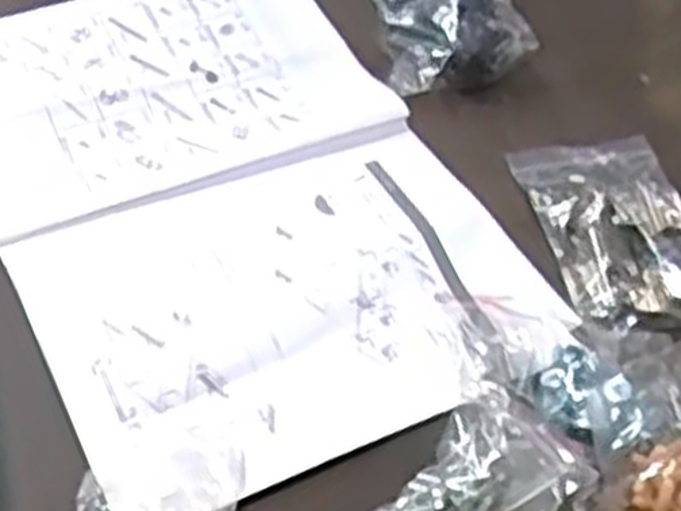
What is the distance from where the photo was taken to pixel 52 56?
2.448 ft

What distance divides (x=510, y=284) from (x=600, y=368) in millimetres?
86

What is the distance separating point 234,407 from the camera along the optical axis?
584 millimetres

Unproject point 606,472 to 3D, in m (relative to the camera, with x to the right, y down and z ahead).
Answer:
(0.135, 0.111, 0.561)

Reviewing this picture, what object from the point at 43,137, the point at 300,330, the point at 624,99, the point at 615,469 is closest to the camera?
the point at 615,469

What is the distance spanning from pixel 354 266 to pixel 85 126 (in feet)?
0.69

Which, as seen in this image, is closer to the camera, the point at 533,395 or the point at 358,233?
the point at 533,395

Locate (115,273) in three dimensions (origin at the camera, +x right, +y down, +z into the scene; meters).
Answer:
(-0.134, 0.011, 0.626)

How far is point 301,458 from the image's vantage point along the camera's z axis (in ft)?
1.87

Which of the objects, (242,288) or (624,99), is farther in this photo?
(624,99)

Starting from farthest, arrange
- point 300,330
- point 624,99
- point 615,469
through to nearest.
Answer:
1. point 624,99
2. point 300,330
3. point 615,469

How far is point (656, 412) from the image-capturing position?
0.59 m

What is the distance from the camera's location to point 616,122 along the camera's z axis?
2.575 ft

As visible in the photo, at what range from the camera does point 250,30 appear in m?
0.79

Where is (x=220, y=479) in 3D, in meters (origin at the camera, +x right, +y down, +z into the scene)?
(-0.062, 0.116, 0.547)

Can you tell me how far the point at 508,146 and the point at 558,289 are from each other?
12.1 cm

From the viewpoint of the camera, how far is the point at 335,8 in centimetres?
90.3

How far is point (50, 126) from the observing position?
69.9cm

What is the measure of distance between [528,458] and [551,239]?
0.580 feet

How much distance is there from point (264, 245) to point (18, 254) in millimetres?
149

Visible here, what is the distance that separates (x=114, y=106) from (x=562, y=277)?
319mm

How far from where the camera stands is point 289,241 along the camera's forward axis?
65.8 cm

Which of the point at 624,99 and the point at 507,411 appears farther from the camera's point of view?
the point at 624,99
